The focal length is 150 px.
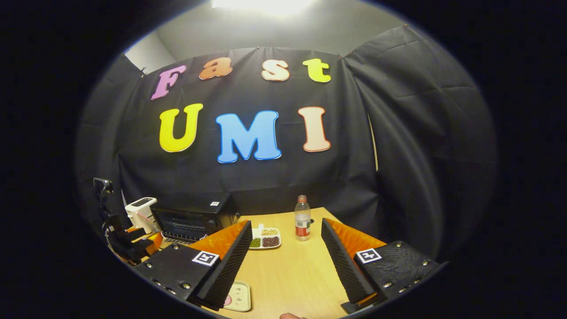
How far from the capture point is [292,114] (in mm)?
769

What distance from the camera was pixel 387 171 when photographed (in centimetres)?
69.0

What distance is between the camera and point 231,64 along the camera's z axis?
709mm

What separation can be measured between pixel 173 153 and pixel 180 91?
0.47 metres

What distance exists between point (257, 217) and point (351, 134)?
0.78 metres

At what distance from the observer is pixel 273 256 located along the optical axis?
1.261 feet

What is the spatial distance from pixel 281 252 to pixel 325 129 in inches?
29.46

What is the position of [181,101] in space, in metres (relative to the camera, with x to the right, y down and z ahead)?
(-0.650, -0.438, 0.639)

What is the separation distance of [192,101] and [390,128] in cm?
120.4

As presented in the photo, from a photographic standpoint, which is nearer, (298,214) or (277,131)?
(298,214)

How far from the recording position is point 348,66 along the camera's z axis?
0.83m

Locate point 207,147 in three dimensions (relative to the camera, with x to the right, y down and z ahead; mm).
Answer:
(-418, -93, 678)

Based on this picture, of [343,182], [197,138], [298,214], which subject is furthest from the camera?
[343,182]

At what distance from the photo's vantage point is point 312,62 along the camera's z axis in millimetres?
821

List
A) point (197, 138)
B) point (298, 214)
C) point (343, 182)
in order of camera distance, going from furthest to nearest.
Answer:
point (343, 182)
point (197, 138)
point (298, 214)

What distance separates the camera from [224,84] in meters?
0.70

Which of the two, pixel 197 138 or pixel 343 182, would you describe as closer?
pixel 197 138

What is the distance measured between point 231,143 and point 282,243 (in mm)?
589

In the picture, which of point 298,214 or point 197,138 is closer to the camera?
point 298,214

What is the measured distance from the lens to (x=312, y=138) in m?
0.79

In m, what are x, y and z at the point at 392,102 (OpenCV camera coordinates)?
(0.646, -0.413, 0.602)

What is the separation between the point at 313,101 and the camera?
79.6 cm

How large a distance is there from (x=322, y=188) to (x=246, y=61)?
1.09 m
